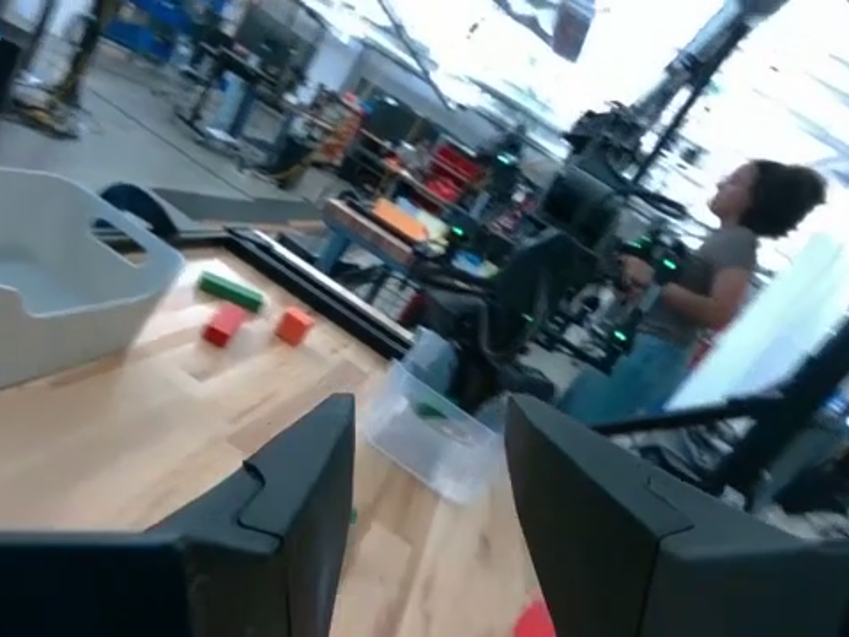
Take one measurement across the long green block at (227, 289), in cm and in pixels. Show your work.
Physical size: about 7.6 cm
Edges: (199, 278), (262, 304)
Apparent size = sqrt((262 - 199)^2 + (304 - 278)^2) = 68 px
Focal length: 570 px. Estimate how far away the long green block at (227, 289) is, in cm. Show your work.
Distance from the camera = focal length * physical size / apparent size = 570 * 7.6 / 68 = 63.7 cm
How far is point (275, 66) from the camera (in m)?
5.091
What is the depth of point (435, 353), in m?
0.699
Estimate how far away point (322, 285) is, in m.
0.863
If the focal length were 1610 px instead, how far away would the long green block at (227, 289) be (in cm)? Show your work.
Distance from the camera = focal length * physical size / apparent size = 1610 * 7.6 / 68 = 179.9 cm
